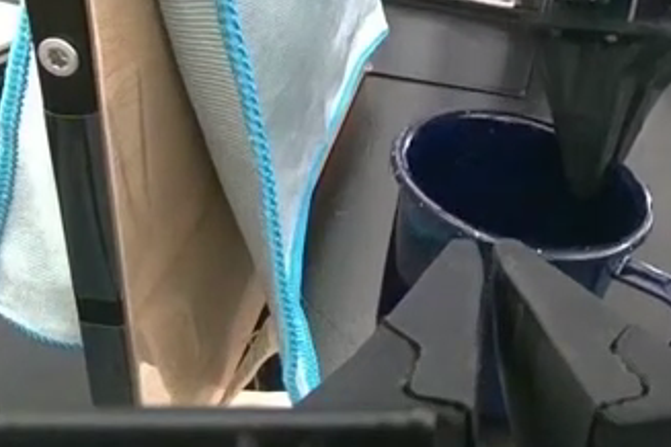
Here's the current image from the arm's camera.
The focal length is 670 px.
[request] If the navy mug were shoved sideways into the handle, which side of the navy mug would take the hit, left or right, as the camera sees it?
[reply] right
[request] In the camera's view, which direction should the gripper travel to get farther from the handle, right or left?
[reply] left
